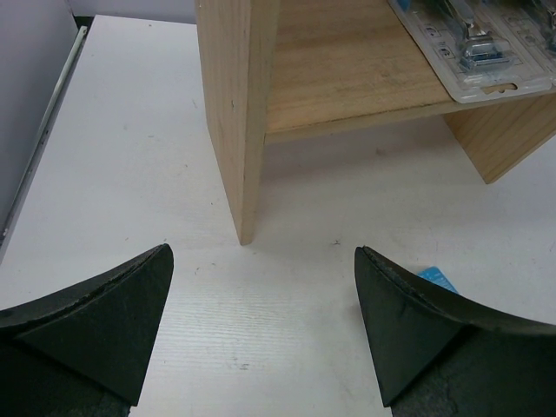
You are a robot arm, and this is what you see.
Work out how far pixel 66,60 is from the camera's viewpoint. I need it in millimeters.
569
Can you tell how far pixel 377,354 is from the camera in millimeters?
118
Taking depth into account, what's the distance between pixel 121,401 and pixel 84,278 in millimeters?
341
I want to know how far pixel 462,366 is from the camera. I need it in millimeters.
65
Camera-to-pixel 354,149 range in millimeters?
517
distance pixel 462,366 and pixel 66,60
I need it in millimeters.
699
Tell me which of pixel 121,401 and pixel 84,278 is more distant from the lens.
pixel 84,278
depth from camera for pixel 278,209
I need it in millimeters.
458
